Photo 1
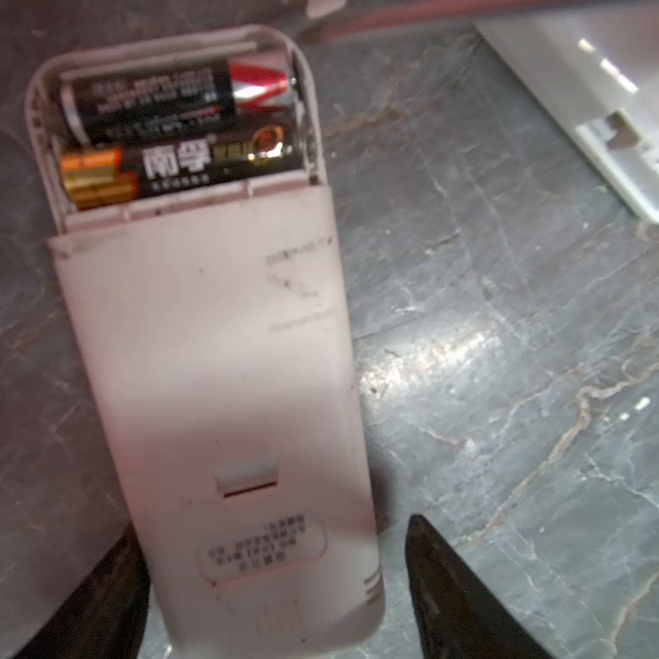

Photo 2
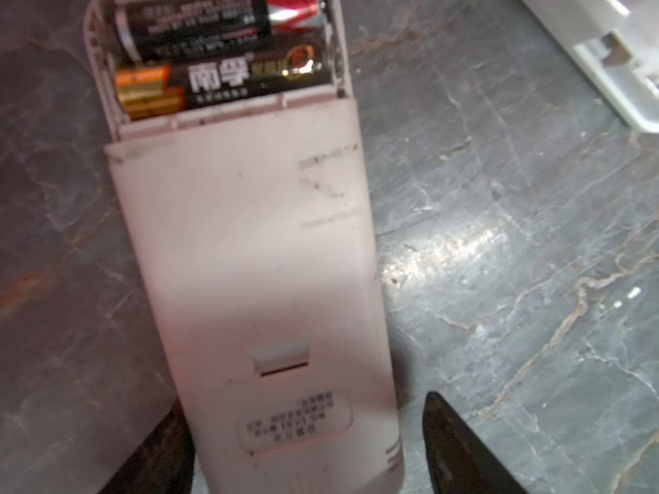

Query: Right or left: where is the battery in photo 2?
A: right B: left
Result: B
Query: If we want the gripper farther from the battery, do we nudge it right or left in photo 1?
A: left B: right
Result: B
